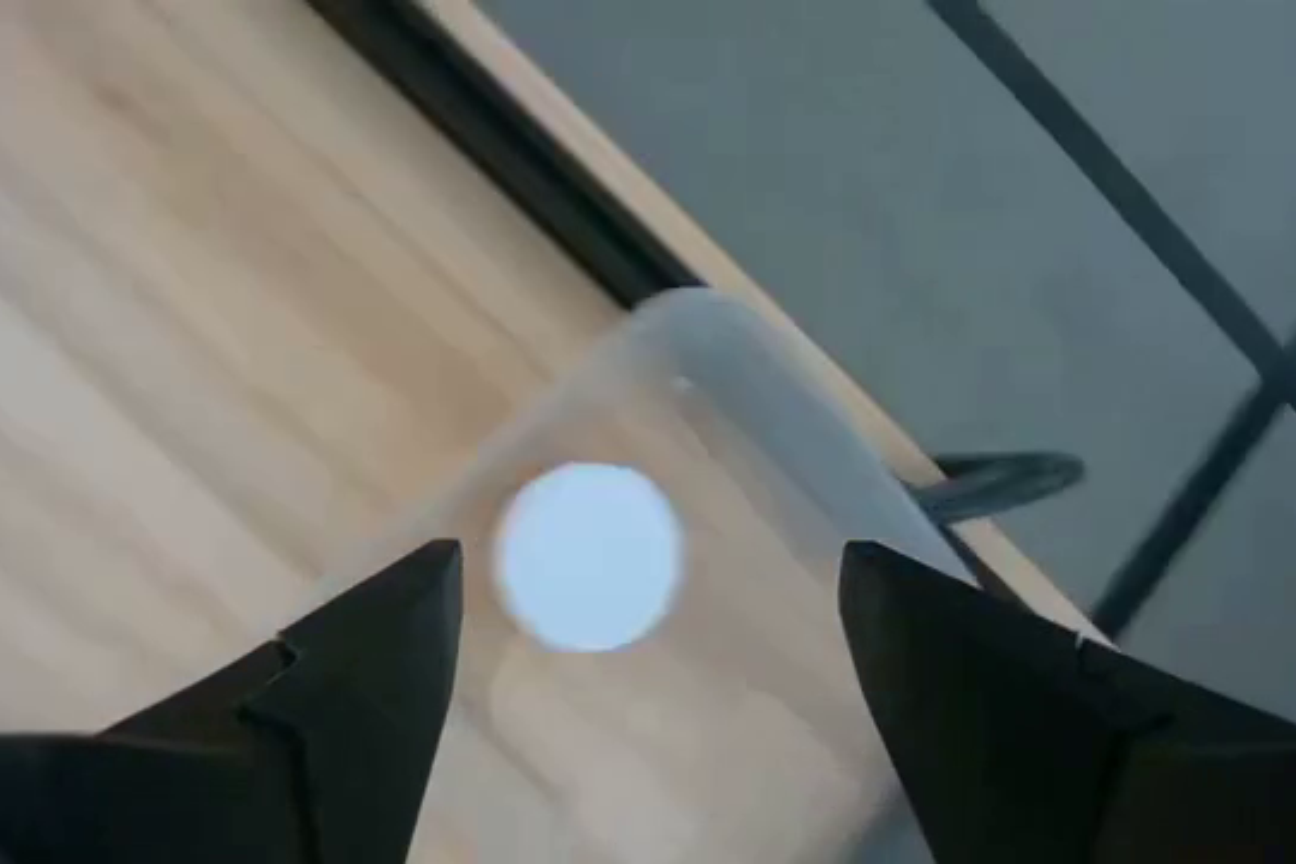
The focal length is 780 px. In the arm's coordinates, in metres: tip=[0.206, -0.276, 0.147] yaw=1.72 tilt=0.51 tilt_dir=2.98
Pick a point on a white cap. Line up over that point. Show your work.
White cap: at (591, 558)
Where the gripper would land: (578, 552)
Error right in the image ~ 0.003 m
Error up in the image ~ -0.001 m
Image right, in the arm's axes = (cos(yaw), sin(yaw)) = (cos(1.72), sin(1.72)) = (-0.149, 0.989)
Image up, in the arm's axes = (-sin(yaw), cos(yaw)) = (-0.989, -0.149)
Move = error right * image right + error up * image up = 0.003 * (-0.149, 0.989) + (-0.001) * (-0.989, -0.149) = (0.001, 0.003) m
Goal = tip + move = (0.206, -0.276) + (0.001, 0.003) = (0.207, -0.273) m
Length of the move = sqrt(0.001**2 + 0.003**2) = 0.003 m
Lined up before moving (within 0.02 m)? 0.003 < 0.02, so yes
